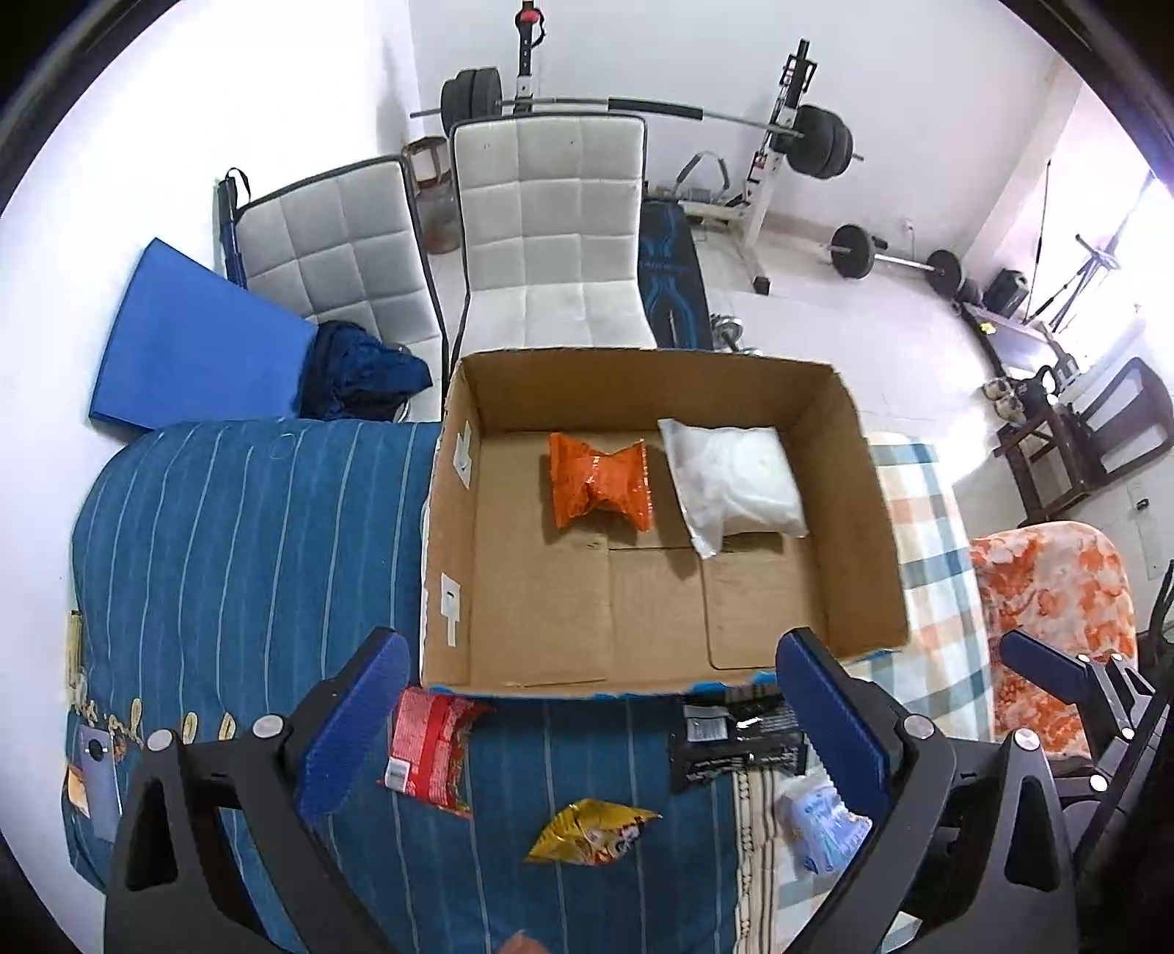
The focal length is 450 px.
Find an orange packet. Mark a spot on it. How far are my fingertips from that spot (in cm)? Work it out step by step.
Where the fingertips would meet: pixel (589, 616), depth ≈ 13.1 cm
Orange packet: pixel (599, 480), depth ≈ 36.8 cm
Forward = object depth - fingertip depth = 36.8 - 13.1 = 23.7 cm
Right of the fingertips ≈ 0.8 cm
Down from the fingertips ≈ -5.0 cm
Distance = √(forward² + right² + down²) = √(23.7² + 0.8² + (-5.0)²) = 24.2 cm
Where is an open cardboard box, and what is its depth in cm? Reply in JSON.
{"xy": [866, 515], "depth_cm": 32.4}
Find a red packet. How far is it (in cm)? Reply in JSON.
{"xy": [430, 747], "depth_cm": 29.5}
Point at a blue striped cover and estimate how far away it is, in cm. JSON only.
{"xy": [241, 550], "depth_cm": 36.1}
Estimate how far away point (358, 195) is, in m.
0.60
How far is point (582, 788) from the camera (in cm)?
31.2
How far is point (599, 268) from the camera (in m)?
0.96
